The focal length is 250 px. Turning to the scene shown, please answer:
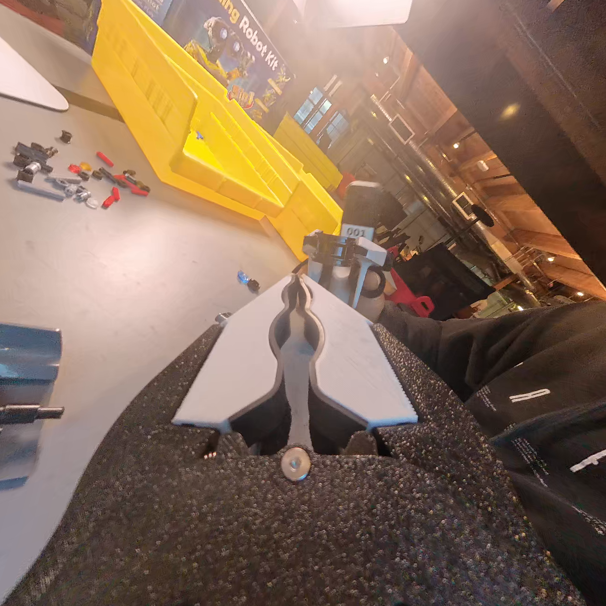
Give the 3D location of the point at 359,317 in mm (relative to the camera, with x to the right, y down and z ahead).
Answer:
(22, 6, 101)

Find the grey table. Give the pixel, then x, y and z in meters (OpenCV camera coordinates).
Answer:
[131,278], at (-0.127, -0.018, 0.188)

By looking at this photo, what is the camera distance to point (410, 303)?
1139 millimetres

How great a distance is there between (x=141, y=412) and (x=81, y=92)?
0.438 m

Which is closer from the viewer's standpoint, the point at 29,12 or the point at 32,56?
the point at 32,56

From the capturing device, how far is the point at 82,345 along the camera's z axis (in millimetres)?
138

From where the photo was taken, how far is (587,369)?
0.838ft

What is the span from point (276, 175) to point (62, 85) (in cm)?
27.9

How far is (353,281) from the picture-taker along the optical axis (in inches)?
10.35

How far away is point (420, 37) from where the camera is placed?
3.043 m

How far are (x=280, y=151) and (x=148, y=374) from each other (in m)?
0.596

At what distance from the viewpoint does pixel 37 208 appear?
170 mm

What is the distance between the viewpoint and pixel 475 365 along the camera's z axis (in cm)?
36.0

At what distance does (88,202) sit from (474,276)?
1.512 meters

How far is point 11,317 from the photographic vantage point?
12.4 centimetres

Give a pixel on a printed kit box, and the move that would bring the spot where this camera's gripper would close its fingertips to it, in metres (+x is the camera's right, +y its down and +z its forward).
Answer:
[236,59], offset (-0.130, -0.460, 0.342)

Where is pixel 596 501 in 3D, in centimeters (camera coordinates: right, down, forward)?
(21.5, 14.5, 18.7)

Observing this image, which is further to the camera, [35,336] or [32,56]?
[32,56]

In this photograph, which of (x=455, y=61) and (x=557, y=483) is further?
(x=455, y=61)

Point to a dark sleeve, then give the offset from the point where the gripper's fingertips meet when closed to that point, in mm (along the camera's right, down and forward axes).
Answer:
(491, 377), offset (253, 114, 188)
